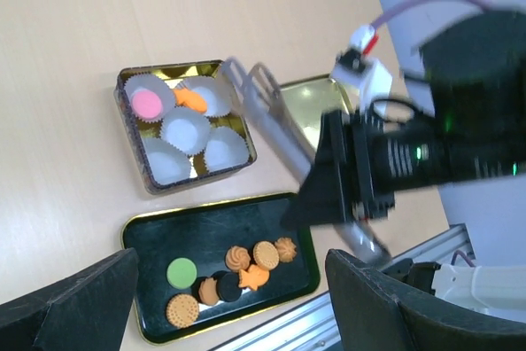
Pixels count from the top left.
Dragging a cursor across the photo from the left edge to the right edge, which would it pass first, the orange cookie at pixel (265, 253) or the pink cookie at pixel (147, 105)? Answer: The pink cookie
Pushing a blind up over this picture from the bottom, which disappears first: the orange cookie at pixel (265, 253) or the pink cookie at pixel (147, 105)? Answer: The orange cookie
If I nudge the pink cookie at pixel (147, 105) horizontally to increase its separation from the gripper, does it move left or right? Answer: Left
